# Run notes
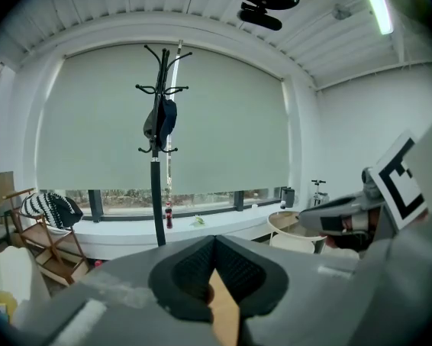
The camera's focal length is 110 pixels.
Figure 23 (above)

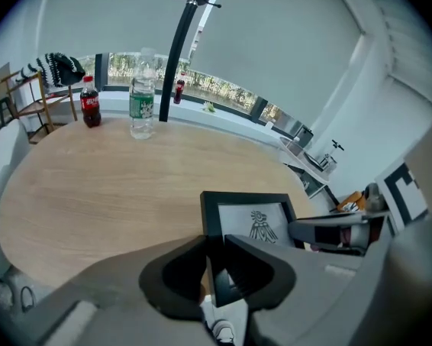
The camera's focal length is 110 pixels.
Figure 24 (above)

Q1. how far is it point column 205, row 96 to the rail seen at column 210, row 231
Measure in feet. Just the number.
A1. 4.1

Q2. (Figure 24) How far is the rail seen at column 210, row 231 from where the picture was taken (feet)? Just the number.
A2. 0.3

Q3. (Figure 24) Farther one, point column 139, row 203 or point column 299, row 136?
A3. point column 299, row 136

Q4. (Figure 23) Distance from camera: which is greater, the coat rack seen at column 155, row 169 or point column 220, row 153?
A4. point column 220, row 153

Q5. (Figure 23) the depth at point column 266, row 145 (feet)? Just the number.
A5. 4.7

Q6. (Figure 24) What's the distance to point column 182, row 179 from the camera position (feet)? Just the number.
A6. 0.8

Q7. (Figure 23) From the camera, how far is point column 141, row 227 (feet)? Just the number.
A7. 2.9

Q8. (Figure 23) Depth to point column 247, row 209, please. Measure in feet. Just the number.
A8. 4.8

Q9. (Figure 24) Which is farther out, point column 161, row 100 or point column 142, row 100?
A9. point column 161, row 100

